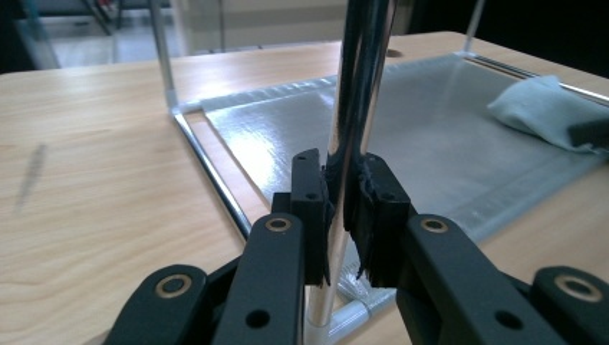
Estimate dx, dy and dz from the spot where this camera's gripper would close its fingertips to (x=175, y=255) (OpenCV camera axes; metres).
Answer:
(-0.086, 0.047, 0.072)

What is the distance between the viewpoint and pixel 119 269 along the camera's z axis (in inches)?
6.84

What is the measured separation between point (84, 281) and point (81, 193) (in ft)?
0.26

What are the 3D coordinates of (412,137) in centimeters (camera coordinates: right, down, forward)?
(10.7, -3.5, 30.6)

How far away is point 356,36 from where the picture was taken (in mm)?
73

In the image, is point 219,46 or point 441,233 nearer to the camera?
point 441,233

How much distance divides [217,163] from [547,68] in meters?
0.56

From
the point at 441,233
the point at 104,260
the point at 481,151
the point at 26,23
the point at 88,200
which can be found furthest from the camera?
the point at 26,23

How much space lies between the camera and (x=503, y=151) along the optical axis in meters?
0.29

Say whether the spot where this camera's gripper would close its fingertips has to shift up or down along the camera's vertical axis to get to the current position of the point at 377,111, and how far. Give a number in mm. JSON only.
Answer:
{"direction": "up", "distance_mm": 70}

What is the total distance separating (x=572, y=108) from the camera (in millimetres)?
305

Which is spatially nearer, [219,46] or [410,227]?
[410,227]

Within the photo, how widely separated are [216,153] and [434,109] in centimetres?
24.8

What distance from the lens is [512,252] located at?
0.20 meters

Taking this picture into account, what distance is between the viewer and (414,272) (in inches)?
2.89

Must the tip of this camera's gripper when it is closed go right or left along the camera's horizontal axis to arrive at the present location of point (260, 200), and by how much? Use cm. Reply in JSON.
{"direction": "left", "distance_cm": 4.1}

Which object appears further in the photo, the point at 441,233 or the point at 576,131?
the point at 576,131

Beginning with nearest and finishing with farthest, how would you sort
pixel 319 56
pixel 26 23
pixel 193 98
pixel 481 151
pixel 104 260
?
1. pixel 104 260
2. pixel 481 151
3. pixel 193 98
4. pixel 319 56
5. pixel 26 23

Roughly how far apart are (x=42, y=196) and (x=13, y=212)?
18 mm

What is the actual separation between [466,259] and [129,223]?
0.20 metres

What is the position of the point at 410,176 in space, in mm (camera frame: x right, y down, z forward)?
(87, 3, 256)

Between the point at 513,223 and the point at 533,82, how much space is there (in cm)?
19.7

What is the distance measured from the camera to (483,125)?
1.091 feet

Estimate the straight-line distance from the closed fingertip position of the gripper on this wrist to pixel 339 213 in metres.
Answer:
0.02

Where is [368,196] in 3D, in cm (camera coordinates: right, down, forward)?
(1.7, 0.6, 8.5)

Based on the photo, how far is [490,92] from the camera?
1.335ft

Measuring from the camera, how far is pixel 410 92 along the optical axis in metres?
0.39
